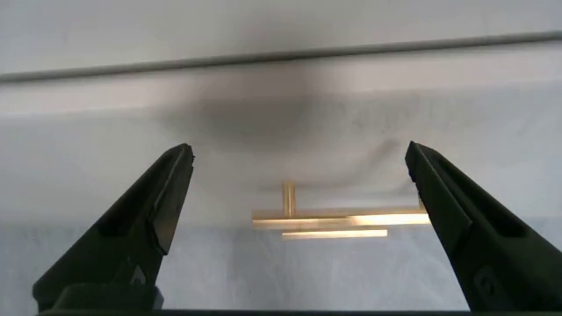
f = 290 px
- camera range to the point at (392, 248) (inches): 24.0
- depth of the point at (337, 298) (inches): 23.5
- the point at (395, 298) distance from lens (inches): 22.9
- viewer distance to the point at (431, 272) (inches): 23.1
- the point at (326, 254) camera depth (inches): 24.6
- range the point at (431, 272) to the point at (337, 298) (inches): 7.9
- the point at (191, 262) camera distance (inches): 26.2
